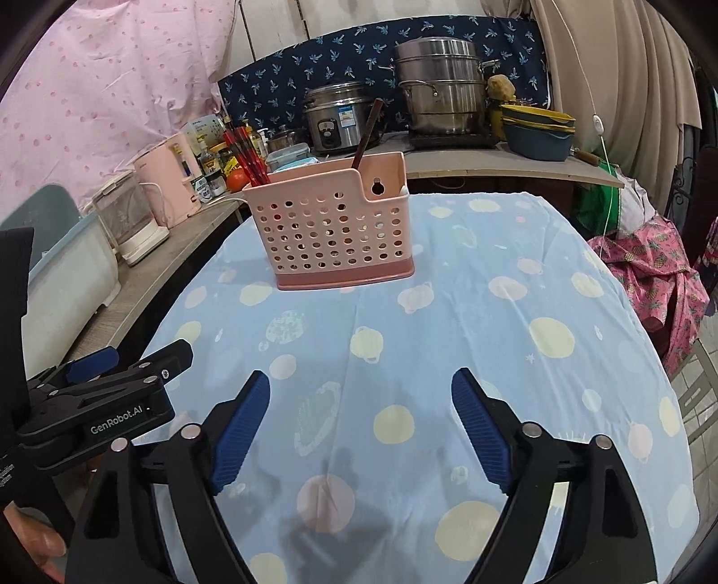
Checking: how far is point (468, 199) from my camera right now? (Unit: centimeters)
I'd say 49 cm.
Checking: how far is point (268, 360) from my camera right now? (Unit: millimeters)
Point (268, 360) sits about 284 mm away.
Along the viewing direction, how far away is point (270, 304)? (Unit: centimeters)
Roughly 35 cm.
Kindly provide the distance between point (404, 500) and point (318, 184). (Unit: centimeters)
They're about 30 cm apart.
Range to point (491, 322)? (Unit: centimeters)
About 26 cm from the camera.
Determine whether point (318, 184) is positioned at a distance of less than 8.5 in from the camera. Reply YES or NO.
NO
